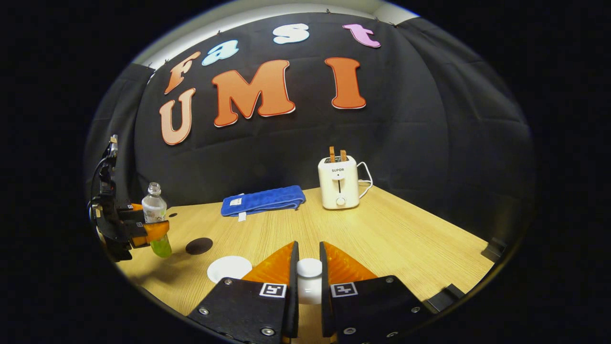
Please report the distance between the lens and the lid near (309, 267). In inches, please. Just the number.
3.9
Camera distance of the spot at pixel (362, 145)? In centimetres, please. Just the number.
66.9
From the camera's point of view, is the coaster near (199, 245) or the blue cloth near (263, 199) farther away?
blue cloth
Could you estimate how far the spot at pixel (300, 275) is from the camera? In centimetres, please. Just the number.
8.9
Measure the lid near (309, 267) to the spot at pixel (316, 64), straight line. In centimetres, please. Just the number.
78.1
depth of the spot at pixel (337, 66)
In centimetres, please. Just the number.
51.5
